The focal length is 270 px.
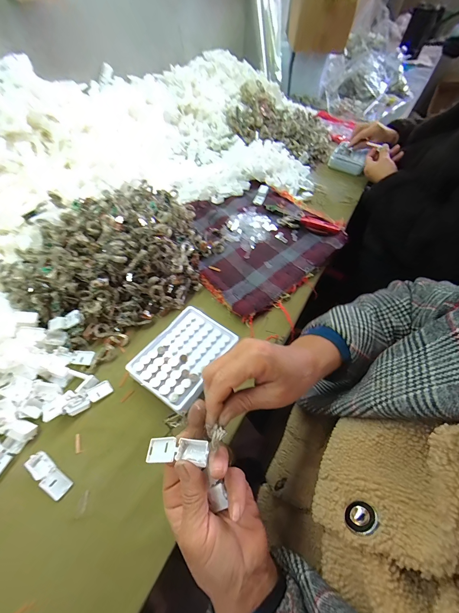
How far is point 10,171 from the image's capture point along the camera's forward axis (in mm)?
482

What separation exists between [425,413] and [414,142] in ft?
2.504

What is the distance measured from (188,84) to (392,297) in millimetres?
869

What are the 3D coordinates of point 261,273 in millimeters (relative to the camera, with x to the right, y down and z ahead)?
(58, -61, 500)

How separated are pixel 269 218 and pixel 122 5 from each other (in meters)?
0.608

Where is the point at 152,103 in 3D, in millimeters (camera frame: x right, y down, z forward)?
(-199, -522, 703)

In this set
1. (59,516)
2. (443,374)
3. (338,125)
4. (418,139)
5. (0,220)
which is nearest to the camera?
(443,374)

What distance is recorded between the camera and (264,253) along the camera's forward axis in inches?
21.02

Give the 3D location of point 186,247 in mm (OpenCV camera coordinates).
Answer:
(-71, -98, 453)

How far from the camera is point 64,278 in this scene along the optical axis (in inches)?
15.28

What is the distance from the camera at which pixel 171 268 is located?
1.421ft

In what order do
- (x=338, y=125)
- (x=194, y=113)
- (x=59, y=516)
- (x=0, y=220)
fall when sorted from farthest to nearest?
(x=338, y=125), (x=194, y=113), (x=0, y=220), (x=59, y=516)

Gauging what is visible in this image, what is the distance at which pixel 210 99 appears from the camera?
85.0 centimetres

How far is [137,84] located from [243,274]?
24.00 inches

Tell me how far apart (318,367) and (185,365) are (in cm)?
17.5

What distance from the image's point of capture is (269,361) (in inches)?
9.49

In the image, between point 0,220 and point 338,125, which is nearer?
point 0,220

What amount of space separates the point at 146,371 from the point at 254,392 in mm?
167

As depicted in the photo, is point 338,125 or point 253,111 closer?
point 253,111

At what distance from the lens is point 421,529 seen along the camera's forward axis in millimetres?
182

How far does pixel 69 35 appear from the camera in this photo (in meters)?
0.547

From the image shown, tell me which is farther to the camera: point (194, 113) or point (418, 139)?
point (194, 113)

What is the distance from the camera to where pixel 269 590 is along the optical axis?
8.76 inches
